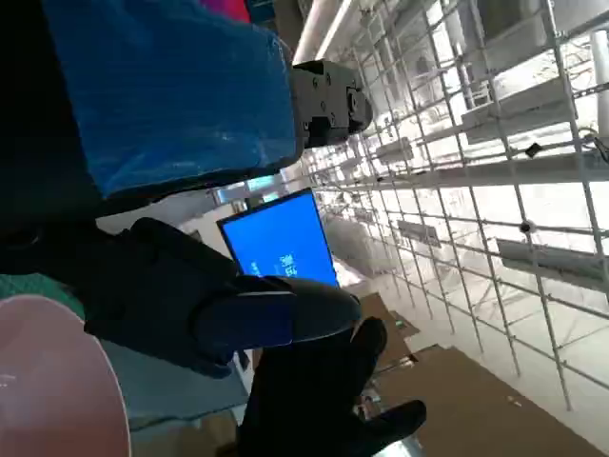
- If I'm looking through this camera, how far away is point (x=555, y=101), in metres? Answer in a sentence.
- Point (x=555, y=101) is at a depth of 2.42 m.
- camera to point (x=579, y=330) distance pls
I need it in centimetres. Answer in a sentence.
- In this image, the depth of point (x=579, y=330) is roughly 282 cm.
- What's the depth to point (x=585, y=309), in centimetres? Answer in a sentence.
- Measured from the camera, point (x=585, y=309) is 273 cm away.
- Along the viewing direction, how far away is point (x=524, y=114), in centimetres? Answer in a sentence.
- In this image, the depth of point (x=524, y=114) is roughly 269 cm.
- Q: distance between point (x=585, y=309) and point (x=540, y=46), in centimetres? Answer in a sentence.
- Measured point to point, point (x=585, y=309) and point (x=540, y=46) are 190 cm apart.
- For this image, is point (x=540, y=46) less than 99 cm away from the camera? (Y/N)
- N.
